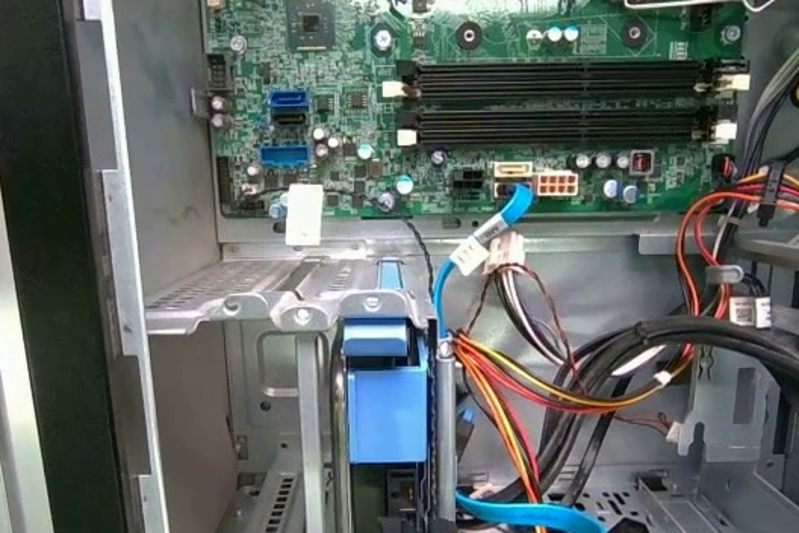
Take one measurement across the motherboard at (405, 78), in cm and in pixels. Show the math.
Physical size ~ 23.4 cm
Endpoints: (209, 78), (742, 78)
Apparent size = 742 - 209 = 533 px
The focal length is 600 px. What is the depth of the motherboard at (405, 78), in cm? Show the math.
Depth = focal length * physical size / apparent size = 600 * 23.4 / 533 = 26.3 cm
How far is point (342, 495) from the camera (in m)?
0.17
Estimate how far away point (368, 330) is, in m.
0.15
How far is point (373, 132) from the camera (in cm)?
27.9
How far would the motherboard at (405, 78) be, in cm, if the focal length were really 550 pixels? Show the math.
Depth = focal length * physical size / apparent size = 550 * 23.4 / 533 = 24.1 cm
